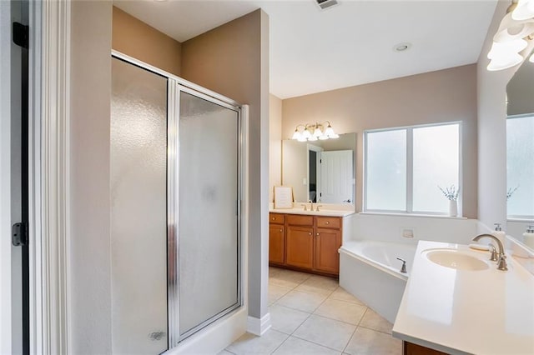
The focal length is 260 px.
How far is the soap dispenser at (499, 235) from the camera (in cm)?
164.2
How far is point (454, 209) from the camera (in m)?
3.223
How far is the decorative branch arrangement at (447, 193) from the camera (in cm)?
330.1
